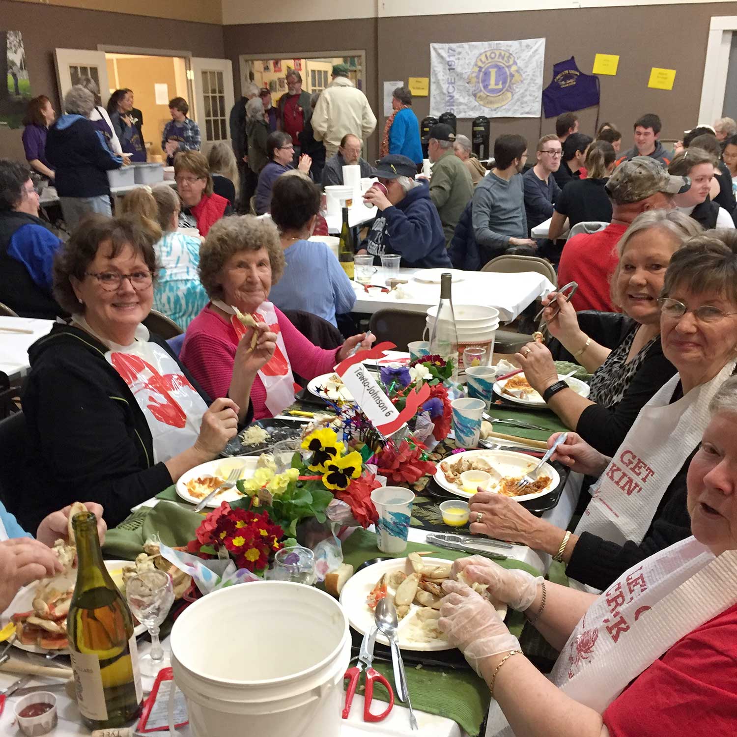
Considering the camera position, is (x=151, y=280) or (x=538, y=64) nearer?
(x=151, y=280)

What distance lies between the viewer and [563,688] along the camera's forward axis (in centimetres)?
122

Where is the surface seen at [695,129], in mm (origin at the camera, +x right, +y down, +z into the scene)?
(3112, -2270, 6539)

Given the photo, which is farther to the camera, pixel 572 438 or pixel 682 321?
pixel 572 438

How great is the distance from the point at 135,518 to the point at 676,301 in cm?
134

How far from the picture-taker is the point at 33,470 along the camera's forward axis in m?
1.83

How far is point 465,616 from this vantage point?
3.72ft

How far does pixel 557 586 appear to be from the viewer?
1399mm

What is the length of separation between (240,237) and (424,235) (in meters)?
2.13

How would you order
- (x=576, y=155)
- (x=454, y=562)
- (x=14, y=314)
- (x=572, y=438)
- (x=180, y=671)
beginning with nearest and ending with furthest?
(x=180, y=671) → (x=454, y=562) → (x=572, y=438) → (x=14, y=314) → (x=576, y=155)

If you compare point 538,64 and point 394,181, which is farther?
point 538,64

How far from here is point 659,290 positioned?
208 cm

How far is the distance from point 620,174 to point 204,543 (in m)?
2.67

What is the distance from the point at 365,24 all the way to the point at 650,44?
4218mm

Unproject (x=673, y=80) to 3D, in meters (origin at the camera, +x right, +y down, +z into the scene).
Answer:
(4.20, -3.97, 9.46)

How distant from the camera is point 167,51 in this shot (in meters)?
10.7

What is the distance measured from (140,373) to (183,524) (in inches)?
28.9

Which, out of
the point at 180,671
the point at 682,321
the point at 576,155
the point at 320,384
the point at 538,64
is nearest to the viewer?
the point at 180,671

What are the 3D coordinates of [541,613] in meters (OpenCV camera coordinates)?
(0.34, 0.49, 1.37)

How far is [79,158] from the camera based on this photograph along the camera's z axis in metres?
6.69

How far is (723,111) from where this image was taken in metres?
9.41

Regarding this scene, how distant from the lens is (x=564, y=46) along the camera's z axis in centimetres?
983

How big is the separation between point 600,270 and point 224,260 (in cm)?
195
